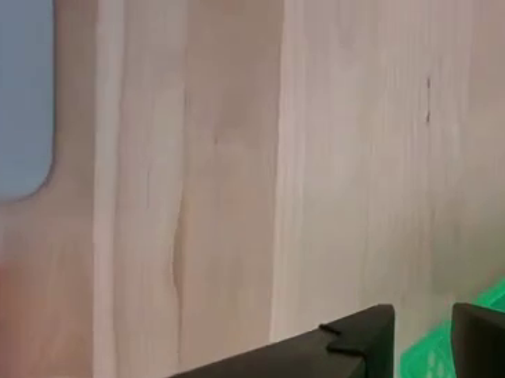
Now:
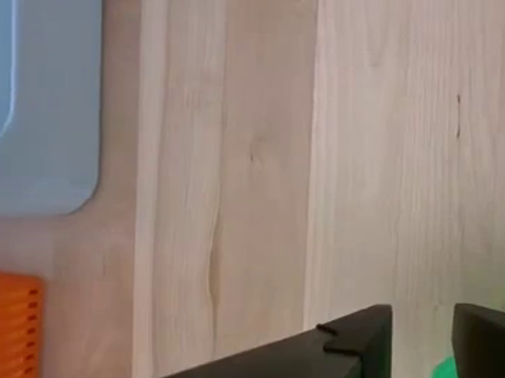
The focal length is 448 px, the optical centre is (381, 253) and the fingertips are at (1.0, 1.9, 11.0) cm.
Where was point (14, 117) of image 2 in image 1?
out of view
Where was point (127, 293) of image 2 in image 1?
[86, 282]
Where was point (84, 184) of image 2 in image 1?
[38, 166]
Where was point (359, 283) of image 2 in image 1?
[329, 271]
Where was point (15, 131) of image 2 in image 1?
out of view
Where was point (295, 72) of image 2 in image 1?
[261, 50]
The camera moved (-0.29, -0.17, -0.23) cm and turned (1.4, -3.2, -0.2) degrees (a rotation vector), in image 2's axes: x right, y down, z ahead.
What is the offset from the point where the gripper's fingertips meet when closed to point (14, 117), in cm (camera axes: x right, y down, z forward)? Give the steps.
Match in image 1: out of view, so can't triangulate
Depth ≈ 17.9 cm
Right of the camera ≈ -14.9 cm
Down from the camera ≈ -5.5 cm
Offset = (right, down, depth) − fingertips = (-14.9, -5.5, 17.9) − (1.0, 1.9, 11.0) = (-15.9, -7.4, 6.9) cm
Between the fingers? no
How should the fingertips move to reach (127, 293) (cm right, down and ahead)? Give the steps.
Match in image 1: (86, 282)
Lens distortion: small
Corrected for the turn = (86, 282) rotated by (-1.4, 3.2, 0.2) degrees = (120, 291)
Parallax in x = 120 − 127 = -7 px, too small to triangulate
Depth ≈ 24.2 cm
Right of the camera ≈ -13.9 cm
Down from the camera ≈ 2.2 cm
Offset = (right, down, depth) − fingertips = (-13.9, 2.2, 24.2) − (1.0, 1.9, 11.0) = (-14.9, 0.3, 13.2) cm
Between the fingers? no
